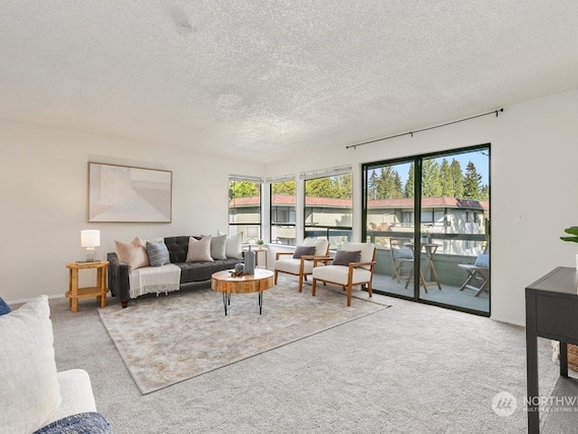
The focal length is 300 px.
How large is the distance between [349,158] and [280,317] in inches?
124

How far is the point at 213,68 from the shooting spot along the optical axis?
2.71 m

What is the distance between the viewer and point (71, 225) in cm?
472

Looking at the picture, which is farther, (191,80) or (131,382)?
(191,80)

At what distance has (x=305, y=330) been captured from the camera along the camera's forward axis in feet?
10.7

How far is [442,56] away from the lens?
8.13ft

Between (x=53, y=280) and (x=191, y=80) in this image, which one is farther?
(x=53, y=280)

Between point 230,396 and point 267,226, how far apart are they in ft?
17.4

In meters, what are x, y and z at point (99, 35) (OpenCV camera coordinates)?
(-1.41, -1.35, 2.24)

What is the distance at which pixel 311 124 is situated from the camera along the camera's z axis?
4298 millimetres

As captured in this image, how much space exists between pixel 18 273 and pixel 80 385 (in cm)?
414

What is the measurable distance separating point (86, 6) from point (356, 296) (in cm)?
450

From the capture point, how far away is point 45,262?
4508 mm

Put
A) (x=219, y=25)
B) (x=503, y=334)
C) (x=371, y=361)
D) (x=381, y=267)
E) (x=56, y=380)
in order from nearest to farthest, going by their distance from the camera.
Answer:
1. (x=56, y=380)
2. (x=219, y=25)
3. (x=371, y=361)
4. (x=503, y=334)
5. (x=381, y=267)

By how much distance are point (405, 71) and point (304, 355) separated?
272 cm

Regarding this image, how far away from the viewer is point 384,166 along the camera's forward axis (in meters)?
5.07

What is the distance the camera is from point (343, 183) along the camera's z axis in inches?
224

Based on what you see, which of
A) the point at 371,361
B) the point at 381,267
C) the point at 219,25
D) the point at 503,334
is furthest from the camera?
the point at 381,267

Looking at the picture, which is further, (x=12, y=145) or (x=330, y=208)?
(x=330, y=208)

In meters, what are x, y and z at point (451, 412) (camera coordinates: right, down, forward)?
(1.03, 1.23, 1.89)

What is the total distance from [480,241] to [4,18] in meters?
5.12

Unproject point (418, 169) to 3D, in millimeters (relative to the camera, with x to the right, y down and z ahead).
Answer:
(1961, -725, 4561)

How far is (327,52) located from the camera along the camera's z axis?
243cm
